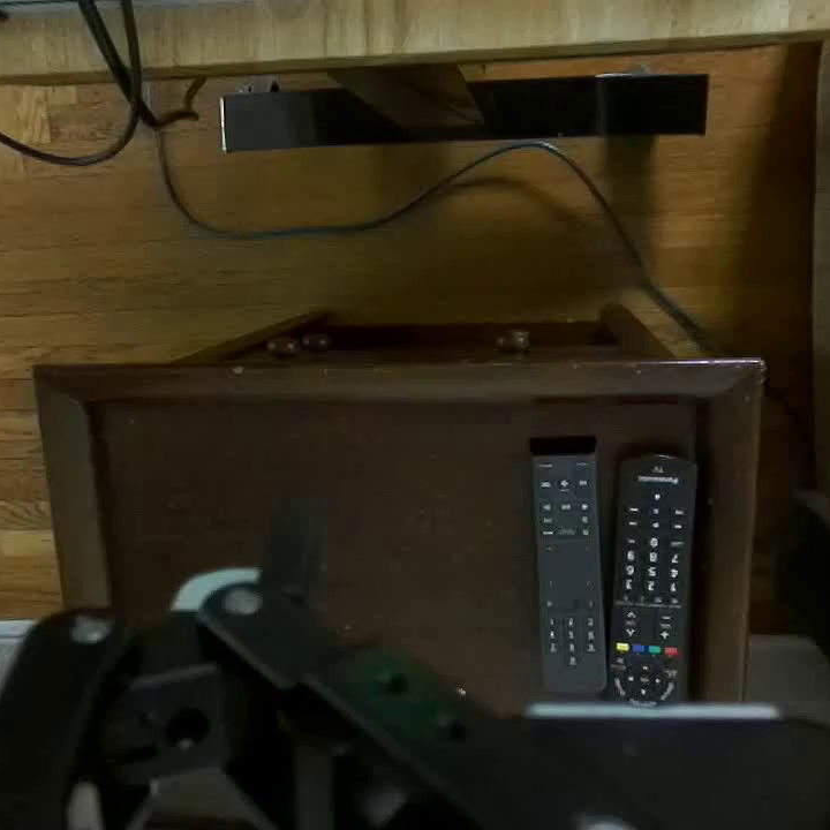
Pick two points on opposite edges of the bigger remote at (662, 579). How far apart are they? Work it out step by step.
Physical size ≈ 4.9 cm
Opposite edges: (615, 578), (691, 581)
Size in pixels = √((691 − 615)² + (581 − 578)²) = 76 px
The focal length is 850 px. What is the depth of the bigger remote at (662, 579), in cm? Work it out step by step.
Distance = focal length × physical size ÷ size in pixels = 850 × 4.9 ÷ 76 = 54.8 cm
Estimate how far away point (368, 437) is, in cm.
61.5
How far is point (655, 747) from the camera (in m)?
0.09
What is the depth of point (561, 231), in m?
1.17
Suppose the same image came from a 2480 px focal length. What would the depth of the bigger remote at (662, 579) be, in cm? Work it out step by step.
Distance = focal length × physical size ÷ size in pixels = 2480 × 4.9 ÷ 76 = 159.9 cm
